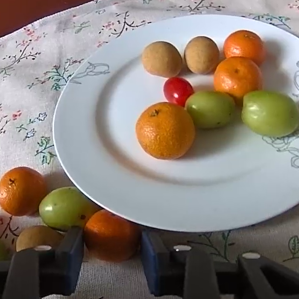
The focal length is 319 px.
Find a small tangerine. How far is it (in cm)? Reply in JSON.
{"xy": [112, 236], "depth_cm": 15.0}
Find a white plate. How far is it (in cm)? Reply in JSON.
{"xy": [200, 197], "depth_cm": 16.1}
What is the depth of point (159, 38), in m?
0.261
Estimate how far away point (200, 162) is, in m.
0.181
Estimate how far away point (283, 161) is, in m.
0.159
